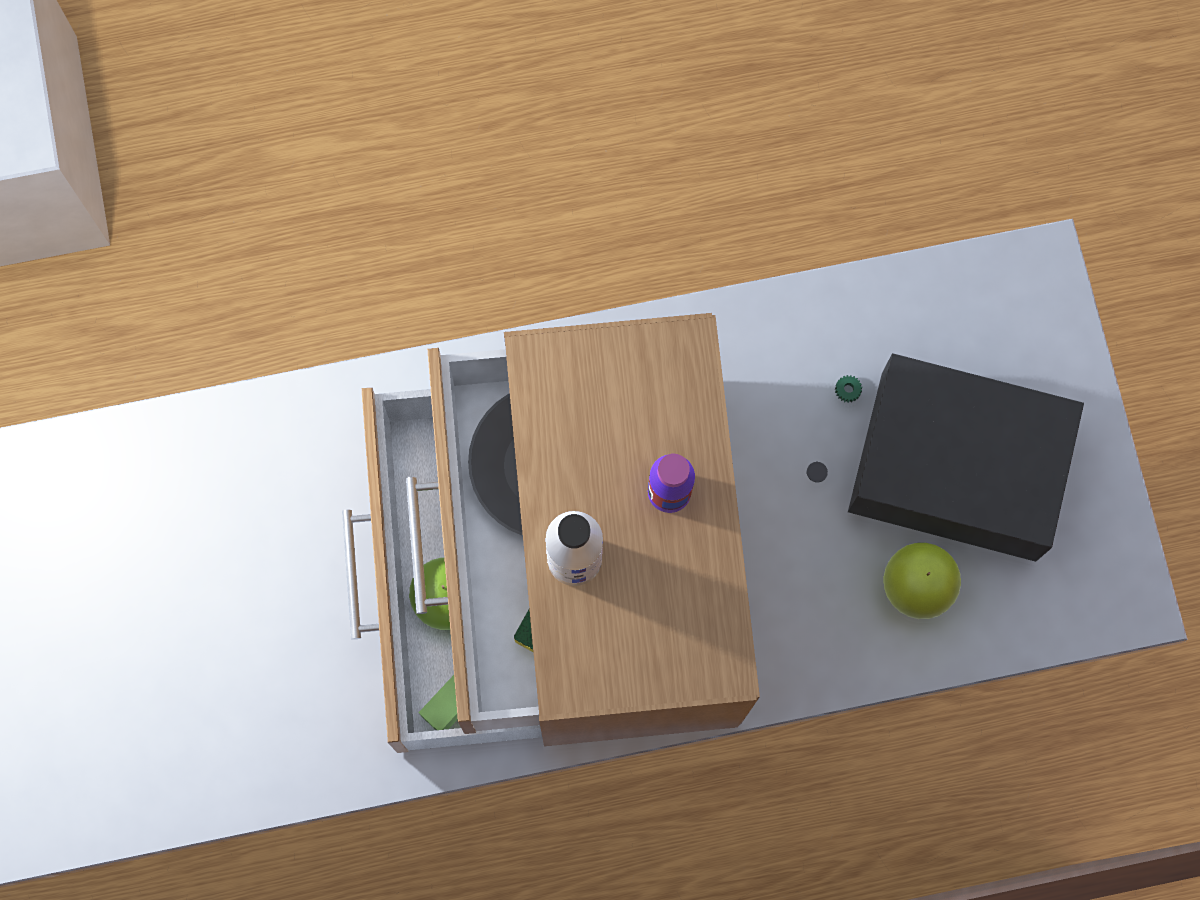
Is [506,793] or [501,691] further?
[506,793]

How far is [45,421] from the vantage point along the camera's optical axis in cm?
237.2

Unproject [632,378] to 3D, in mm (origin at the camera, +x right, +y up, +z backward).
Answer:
(33, 72, -2124)

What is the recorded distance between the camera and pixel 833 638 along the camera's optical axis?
2.322 metres

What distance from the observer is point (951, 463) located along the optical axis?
7.489 ft

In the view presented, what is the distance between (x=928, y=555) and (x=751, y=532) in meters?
0.202

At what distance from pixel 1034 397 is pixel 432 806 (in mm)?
1233

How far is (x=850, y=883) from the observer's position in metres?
3.090

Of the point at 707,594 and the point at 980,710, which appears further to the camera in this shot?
the point at 980,710

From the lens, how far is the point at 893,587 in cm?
227.7

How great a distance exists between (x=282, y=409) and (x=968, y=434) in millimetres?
765

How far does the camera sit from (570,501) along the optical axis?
6.869 feet

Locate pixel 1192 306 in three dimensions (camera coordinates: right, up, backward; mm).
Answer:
(929, 225, -3300)

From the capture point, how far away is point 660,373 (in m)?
2.125

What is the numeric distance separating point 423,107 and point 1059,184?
3.348ft

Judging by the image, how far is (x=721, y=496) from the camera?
209.6 centimetres

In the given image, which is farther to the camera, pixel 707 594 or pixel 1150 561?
pixel 1150 561
